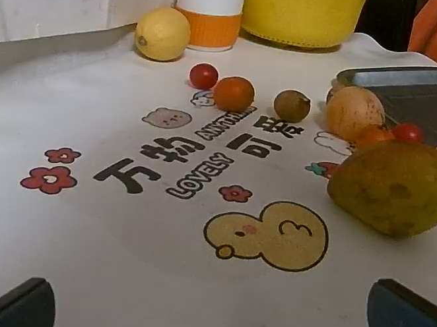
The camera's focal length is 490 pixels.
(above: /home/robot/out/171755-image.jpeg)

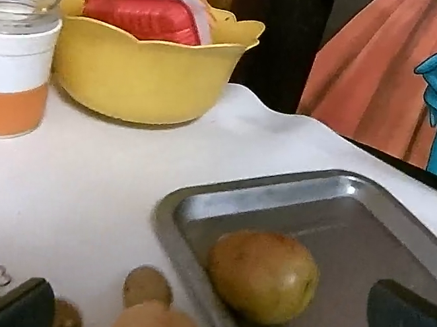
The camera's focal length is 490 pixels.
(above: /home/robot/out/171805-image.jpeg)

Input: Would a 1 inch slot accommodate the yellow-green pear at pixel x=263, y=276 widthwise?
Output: nope
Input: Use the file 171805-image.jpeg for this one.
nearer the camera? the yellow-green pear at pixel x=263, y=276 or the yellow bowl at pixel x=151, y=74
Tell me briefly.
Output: The yellow-green pear, by the look of it.
